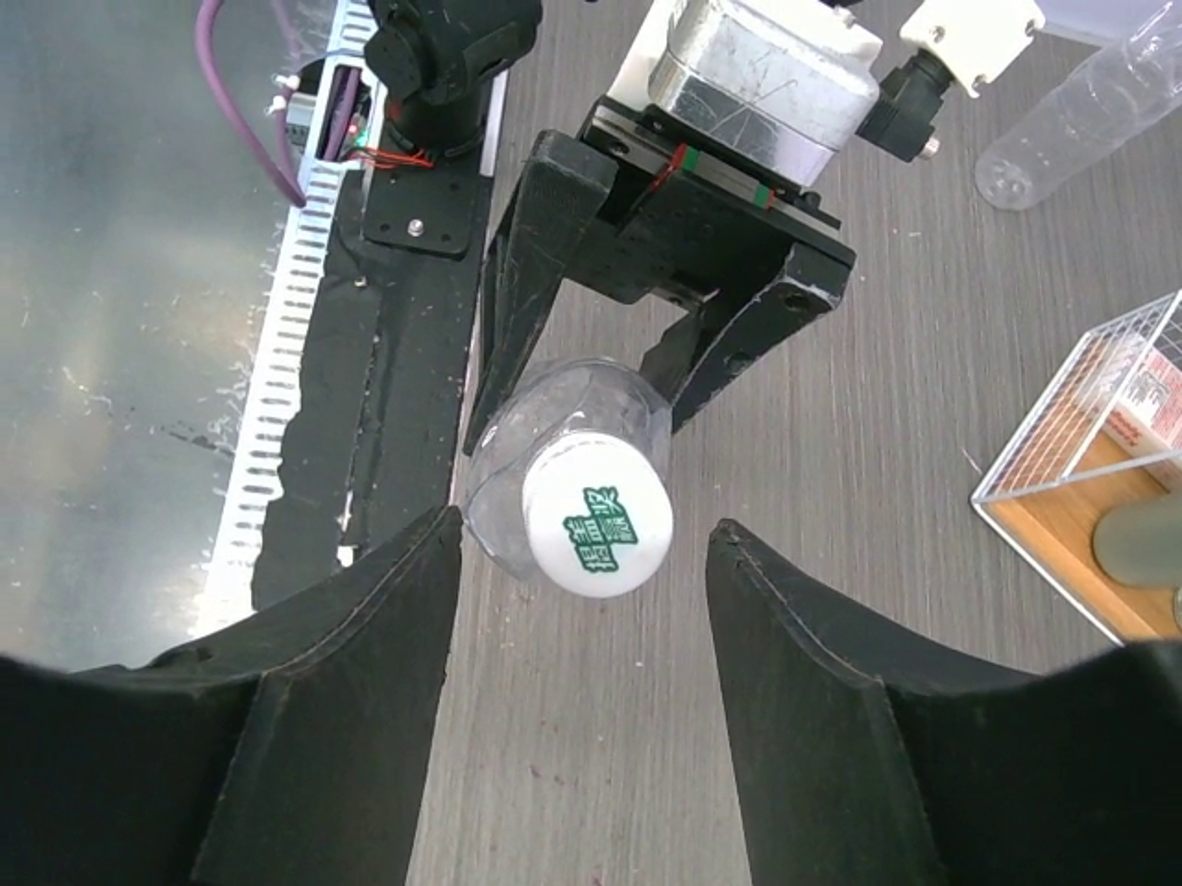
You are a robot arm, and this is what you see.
[request] Which side, right or left, should the arm veer to deliberately nudge the bottle at [1127, 87]?
[reply] Right
[request] Poking the bottle at [1127, 87] so it moves toward the image's vertical centre line: left or right side?
[reply] Right
